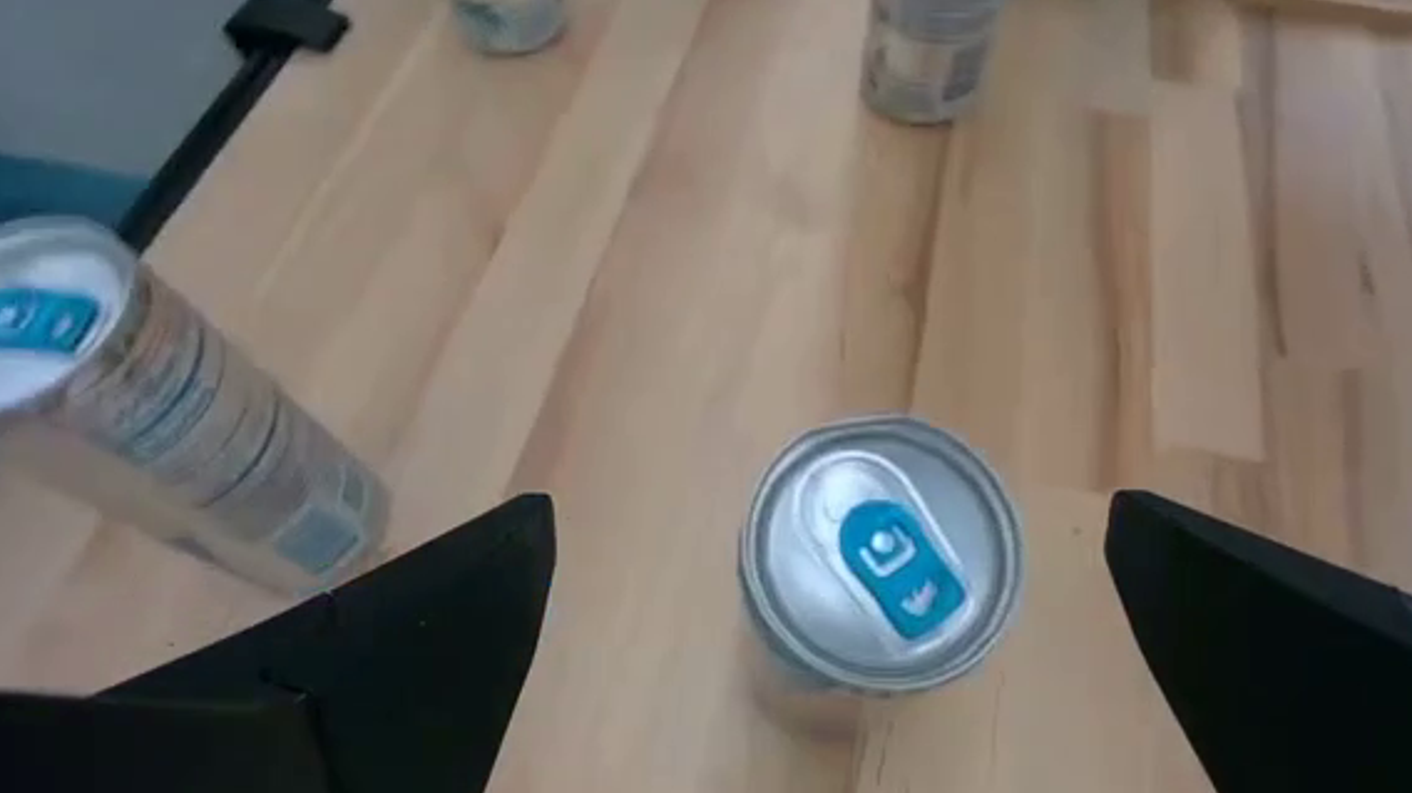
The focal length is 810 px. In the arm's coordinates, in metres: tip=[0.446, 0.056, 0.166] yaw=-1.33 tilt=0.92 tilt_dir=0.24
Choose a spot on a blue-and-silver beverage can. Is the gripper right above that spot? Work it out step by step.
Blue-and-silver beverage can: at (883, 548)
Going straight down, the gripper lands at: (824, 600)
Error right in the picture ~ 0.011 m
Error up in the picture ~ 0.010 m
Picture right, in the arm's axes = (cos(yaw), sin(yaw)) = (cos(-1.33), sin(-1.33)) = (0.238, -0.971)
Picture up, in the arm's axes = (-sin(yaw), cos(yaw)) = (0.971, 0.238)
Move = error right * picture right + error up * picture up = 0.011 * (0.238, -0.971) + 0.010 * (0.971, 0.238) = (0.012, -0.008) m
Target = tip + move = (0.446, 0.056) + (0.012, -0.008) = (0.458, 0.048) m
Distance to move = sqrt(0.012**2 + (-0.008)**2) = 0.014 m
Lined up (within 0.02 m)? 0.014 < 0.02, so yes
